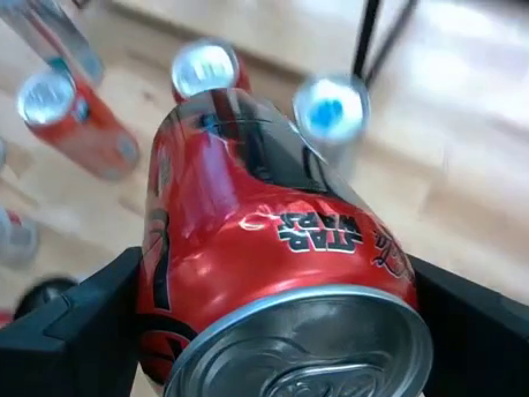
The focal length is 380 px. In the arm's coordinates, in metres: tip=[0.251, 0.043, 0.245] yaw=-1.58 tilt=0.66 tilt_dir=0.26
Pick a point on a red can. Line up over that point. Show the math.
Red can: at (287, 334)
Where the gripper would land: (279, 268)
Error right in the picture ≈ 0.005 m
Error up in the picture ≈ -0.016 m
Picture right, in the arm's axes = (cos(yaw), sin(yaw)) = (cos(-1.58), sin(-1.58)) = (-0.009, -1.000)
Picture up, in the arm's axes = (-sin(yaw), cos(yaw)) = (1.000, -0.009)
Move = error right × picture right + error up × picture up = 0.005 × (-0.009, -1.000) + (-0.016) × (1.000, -0.009) = (-0.016, -0.005) m
Goal = tip + move = (0.251, 0.043) + (-0.016, -0.005) = (0.235, 0.038) m
Length of the move = √((-0.016)² + (-0.005)²) = 0.017 m
Lined up to begin with (within 0.02 m)? 0.017 < 0.02, so yes
